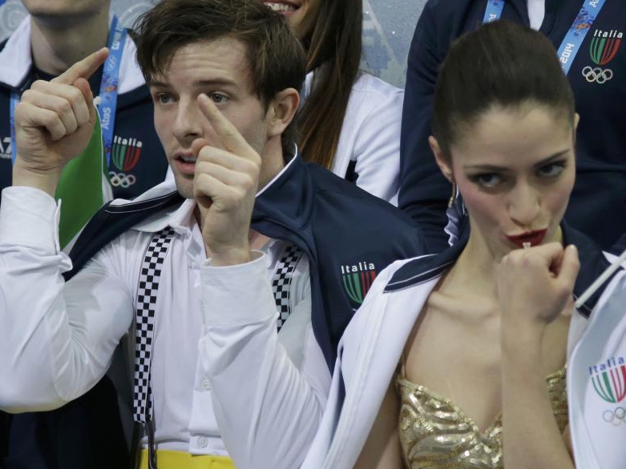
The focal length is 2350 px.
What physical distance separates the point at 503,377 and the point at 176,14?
154 cm

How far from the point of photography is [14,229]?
4.63 m

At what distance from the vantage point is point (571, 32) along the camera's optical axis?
5.34m

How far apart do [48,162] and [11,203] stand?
171 millimetres

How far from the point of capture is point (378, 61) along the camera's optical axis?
280 inches

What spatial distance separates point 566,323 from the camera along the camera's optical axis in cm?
396

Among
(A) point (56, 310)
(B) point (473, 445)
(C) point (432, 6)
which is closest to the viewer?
(B) point (473, 445)

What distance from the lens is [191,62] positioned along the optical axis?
480 cm

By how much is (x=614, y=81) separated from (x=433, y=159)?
24.7 inches

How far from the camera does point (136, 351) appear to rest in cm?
491

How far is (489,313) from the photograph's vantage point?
4.04m

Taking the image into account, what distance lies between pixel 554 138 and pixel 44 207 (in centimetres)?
136

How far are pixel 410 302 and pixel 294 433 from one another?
386 mm

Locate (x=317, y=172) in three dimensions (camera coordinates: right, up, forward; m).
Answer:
(0.01, 0.14, 5.19)

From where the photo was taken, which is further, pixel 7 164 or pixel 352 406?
pixel 7 164

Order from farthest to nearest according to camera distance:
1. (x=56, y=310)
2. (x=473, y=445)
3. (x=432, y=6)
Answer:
(x=432, y=6) > (x=56, y=310) > (x=473, y=445)

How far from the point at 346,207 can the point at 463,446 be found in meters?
1.12

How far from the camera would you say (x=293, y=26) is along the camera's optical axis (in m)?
6.42

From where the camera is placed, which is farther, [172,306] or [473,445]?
[172,306]

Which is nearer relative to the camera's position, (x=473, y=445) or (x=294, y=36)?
(x=473, y=445)

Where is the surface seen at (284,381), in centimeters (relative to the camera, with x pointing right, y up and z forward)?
(-5, -26, 422)

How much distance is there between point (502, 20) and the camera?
3997mm

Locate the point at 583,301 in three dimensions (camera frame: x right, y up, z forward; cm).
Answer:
(43, -11, 373)
